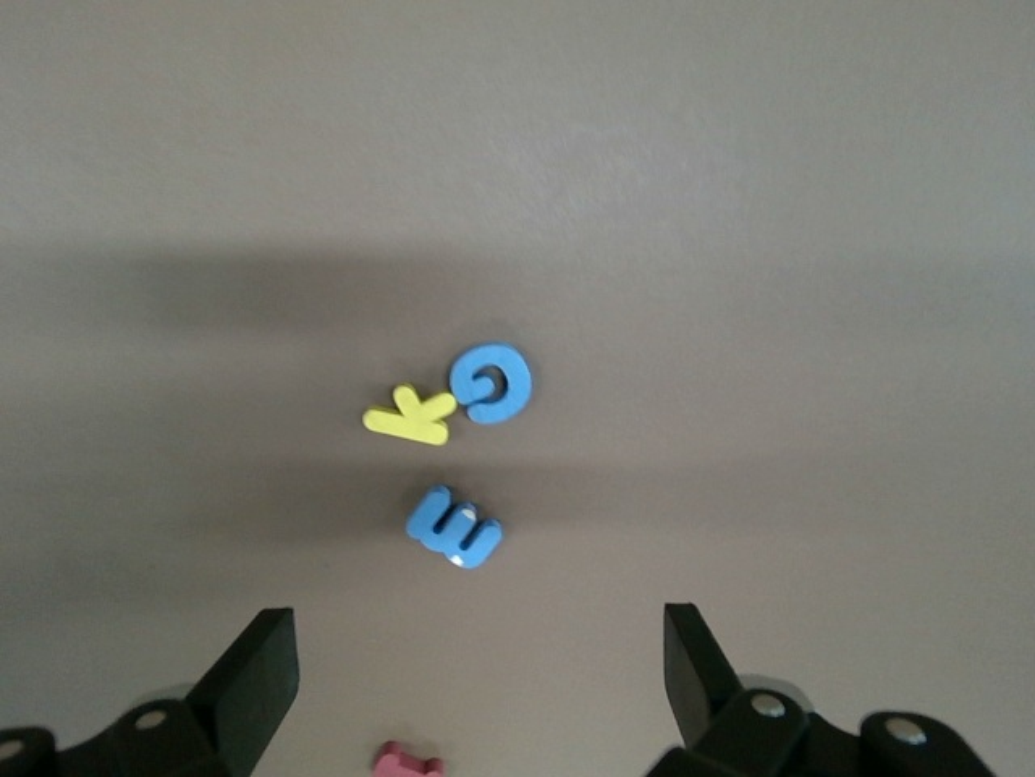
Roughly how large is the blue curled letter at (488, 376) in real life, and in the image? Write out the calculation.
Real span ~ 3.2 cm
Opposite edges: (470, 349), (514, 415)
Span in the image = sqrt((514 - 470)**2 + (415 - 349)**2) = 79 px
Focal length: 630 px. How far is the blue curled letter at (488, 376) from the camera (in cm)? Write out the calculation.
Distance = focal length * real span / span in the image = 630 * 3.2 / 79 = 25.5 cm
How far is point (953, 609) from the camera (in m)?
0.31
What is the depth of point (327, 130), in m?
0.23
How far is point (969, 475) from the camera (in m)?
0.29
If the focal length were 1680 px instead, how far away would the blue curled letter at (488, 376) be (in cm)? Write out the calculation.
Distance = focal length * real span / span in the image = 1680 * 3.2 / 79 = 68.1 cm
